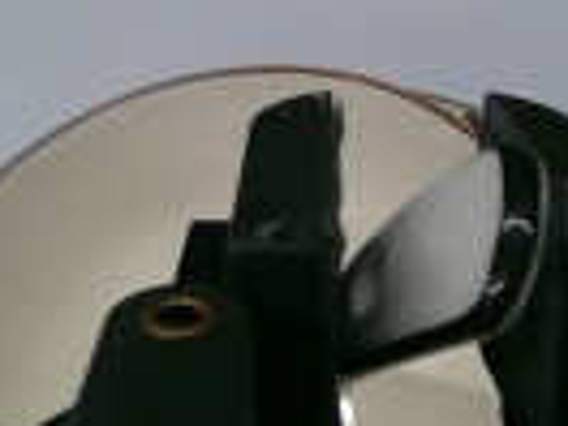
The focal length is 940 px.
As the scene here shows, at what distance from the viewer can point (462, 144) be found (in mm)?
165

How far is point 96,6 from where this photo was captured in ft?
1.049

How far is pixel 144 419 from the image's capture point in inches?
2.41

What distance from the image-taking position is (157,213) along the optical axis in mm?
179

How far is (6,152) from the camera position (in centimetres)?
28.5

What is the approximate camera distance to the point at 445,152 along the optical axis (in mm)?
165

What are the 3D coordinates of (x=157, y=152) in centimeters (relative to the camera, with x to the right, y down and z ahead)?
(-2.4, -1.2, 17.9)

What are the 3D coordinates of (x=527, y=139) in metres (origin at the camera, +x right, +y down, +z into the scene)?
(0.024, -0.007, 0.092)

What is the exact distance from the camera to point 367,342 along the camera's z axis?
8.9 cm

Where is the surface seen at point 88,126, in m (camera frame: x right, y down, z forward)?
(-0.037, -0.017, 0.180)

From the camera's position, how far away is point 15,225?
0.174m

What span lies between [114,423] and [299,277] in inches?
0.85

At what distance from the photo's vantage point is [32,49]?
311 millimetres

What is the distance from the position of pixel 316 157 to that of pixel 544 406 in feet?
0.103
